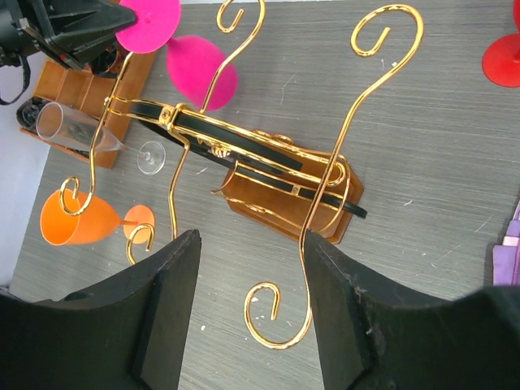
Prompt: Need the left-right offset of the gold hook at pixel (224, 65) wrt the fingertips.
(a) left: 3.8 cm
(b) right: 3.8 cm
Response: (a)

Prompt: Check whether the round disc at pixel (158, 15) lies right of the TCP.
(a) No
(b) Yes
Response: (a)

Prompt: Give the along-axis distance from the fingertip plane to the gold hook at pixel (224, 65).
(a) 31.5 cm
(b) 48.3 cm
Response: (a)

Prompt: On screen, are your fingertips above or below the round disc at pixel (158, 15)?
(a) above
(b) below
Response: (b)

